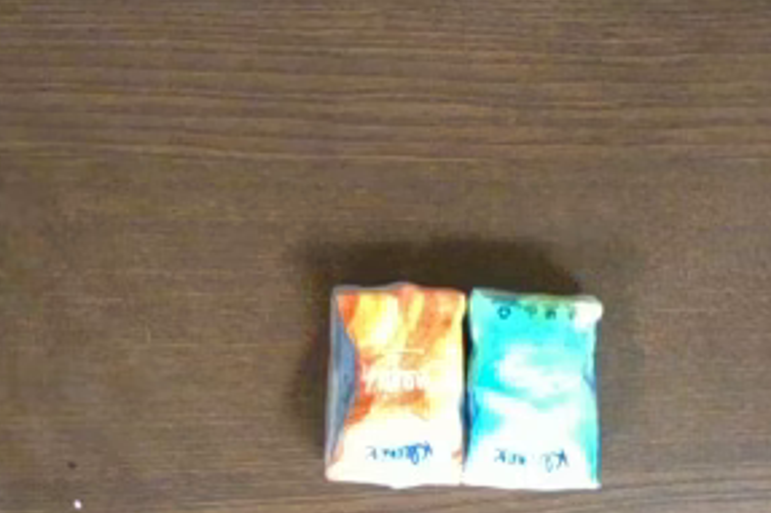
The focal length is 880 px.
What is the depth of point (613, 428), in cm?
36.1
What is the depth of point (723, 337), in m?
0.361
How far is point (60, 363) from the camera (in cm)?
35.1
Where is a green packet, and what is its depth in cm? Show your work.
Position in the image: (533, 331)
Opposite edges: (530, 487), (536, 296)
Span in pixels = sqrt((536 - 530)^2 + (487 - 296)^2) = 191 px
True span ≈ 7.2 cm
Depth = focal length * true span / span in pixels = 880 * 7.2 / 191 = 33.2 cm
